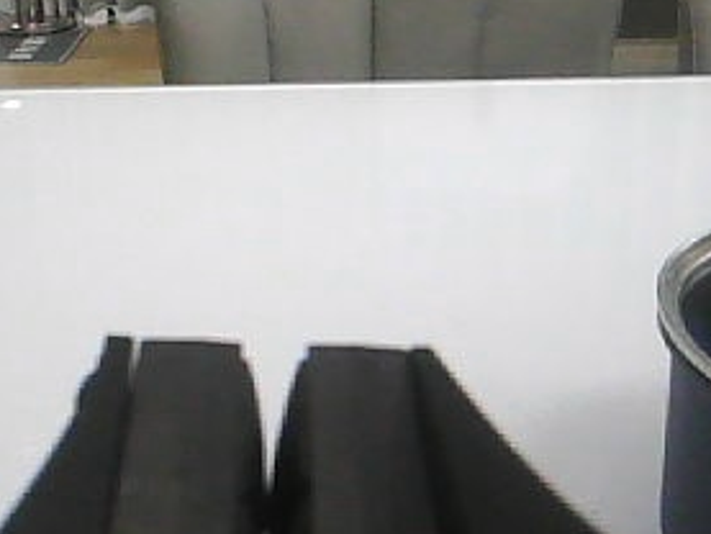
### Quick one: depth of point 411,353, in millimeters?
Approx. 104 millimeters.

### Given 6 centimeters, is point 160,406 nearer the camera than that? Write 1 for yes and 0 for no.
0

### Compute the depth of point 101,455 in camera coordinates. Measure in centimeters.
Approx. 9.1 centimeters.

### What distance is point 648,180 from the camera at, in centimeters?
Approx. 73.4 centimeters.

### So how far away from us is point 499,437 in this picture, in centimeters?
Approx. 9.5 centimeters.

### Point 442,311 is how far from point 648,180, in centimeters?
Approx. 20.9 centimeters.

